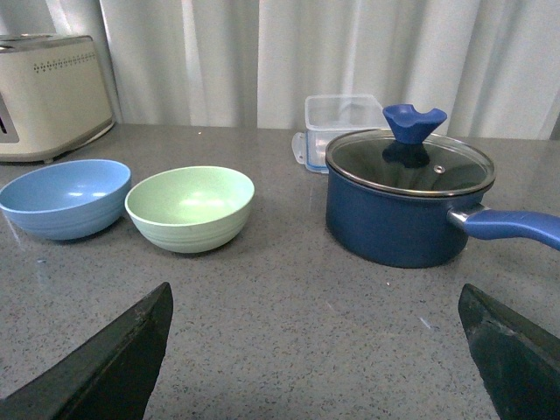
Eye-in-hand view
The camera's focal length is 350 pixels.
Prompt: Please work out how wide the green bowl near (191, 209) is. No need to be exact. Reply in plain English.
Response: The width across the green bowl near (191, 209) works out to 5 in.

